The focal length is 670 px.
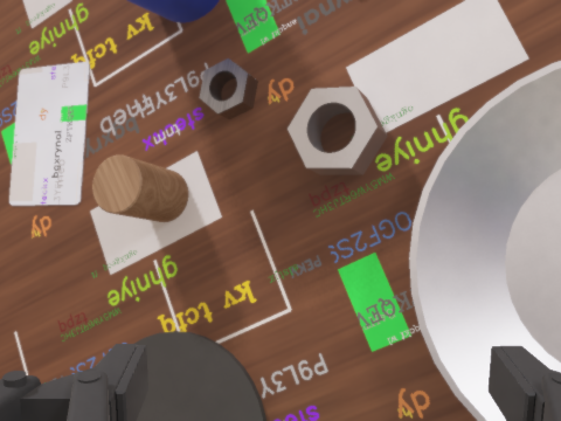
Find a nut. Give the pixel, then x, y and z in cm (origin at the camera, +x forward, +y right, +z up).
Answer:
(316, 122), at (32.8, 1.7, 4.3)

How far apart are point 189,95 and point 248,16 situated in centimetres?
5.3

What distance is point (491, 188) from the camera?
0.964 ft

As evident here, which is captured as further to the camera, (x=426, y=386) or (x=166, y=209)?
(x=166, y=209)

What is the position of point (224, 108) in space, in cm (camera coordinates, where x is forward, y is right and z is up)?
(34.6, -2.9, 5.3)

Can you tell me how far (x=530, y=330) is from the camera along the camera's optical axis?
0.288 metres

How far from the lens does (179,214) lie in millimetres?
363

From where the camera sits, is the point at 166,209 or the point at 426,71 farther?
the point at 166,209

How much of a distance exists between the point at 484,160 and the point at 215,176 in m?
0.141

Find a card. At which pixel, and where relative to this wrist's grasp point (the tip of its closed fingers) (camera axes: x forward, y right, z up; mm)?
[49,135], offset (245, -149, 83)

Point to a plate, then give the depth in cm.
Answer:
[541, 228], 29.1 cm

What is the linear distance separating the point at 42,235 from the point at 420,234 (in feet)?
0.755

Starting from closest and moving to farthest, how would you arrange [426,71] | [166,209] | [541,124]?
1. [541,124]
2. [426,71]
3. [166,209]

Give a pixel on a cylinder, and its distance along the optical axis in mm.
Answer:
(139, 190), 322 mm

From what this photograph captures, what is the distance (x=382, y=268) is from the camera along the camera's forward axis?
0.319 meters

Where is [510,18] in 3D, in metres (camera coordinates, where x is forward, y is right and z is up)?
(0.310, 0.106, 0.089)

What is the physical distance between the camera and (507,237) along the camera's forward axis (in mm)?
295

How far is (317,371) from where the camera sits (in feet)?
1.069

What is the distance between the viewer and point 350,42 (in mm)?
338

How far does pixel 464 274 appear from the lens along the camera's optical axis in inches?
11.52

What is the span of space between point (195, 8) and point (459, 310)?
209 millimetres
